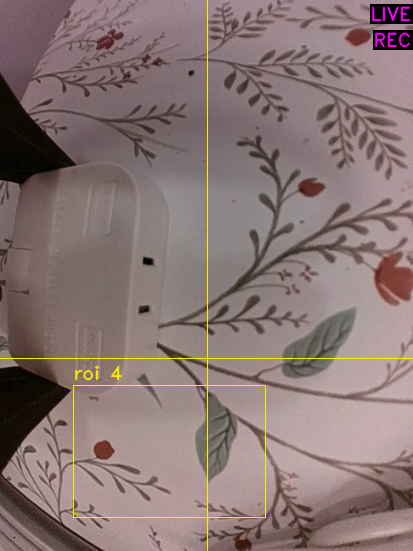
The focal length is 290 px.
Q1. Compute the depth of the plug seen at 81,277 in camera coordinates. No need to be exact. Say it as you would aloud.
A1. Seven centimetres

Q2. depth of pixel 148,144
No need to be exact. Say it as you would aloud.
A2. Nine centimetres

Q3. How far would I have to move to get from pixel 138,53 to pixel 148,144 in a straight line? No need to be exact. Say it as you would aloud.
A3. Five centimetres

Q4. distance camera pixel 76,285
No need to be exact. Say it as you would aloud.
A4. Seven centimetres

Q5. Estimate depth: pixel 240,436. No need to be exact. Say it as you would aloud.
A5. Seven centimetres

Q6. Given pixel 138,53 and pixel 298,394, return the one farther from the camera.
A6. Pixel 138,53

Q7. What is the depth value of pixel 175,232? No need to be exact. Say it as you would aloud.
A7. Eight centimetres

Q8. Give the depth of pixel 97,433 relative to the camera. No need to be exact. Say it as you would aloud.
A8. Nine centimetres

